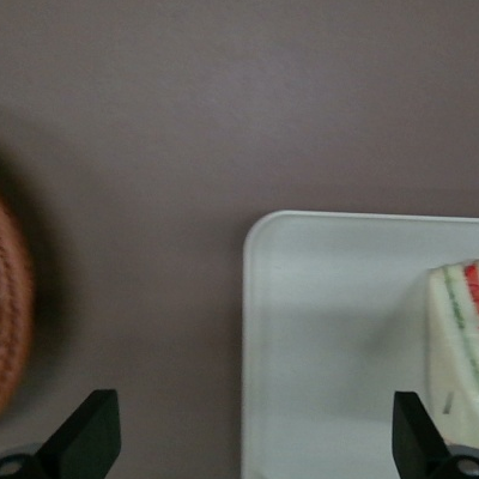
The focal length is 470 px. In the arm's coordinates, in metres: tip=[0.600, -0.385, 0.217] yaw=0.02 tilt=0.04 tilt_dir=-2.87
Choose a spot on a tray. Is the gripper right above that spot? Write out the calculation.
Tray: at (334, 340)
Spot straight below the gripper: (287, 267)
Offset right in the image: about 0.038 m
Offset up in the image: about -0.063 m
Image right, in the arm's axes = (cos(yaw), sin(yaw)) = (cos(0.02), sin(0.02)) = (1.000, 0.020)
Image up, in the arm's axes = (-sin(yaw), cos(yaw)) = (-0.020, 1.000)
Move = offset right * image right + offset up * image up = 0.038 * (1.000, 0.020) + (-0.063) * (-0.020, 1.000) = (0.039, -0.062) m
Target = tip + move = (0.600, -0.385) + (0.039, -0.062) = (0.639, -0.447) m
Distance to move = sqrt(0.039^2 + (-0.062)^2) = 0.073 m
Lined up (within 0.02 m)? 0.073 >= 0.02, so no
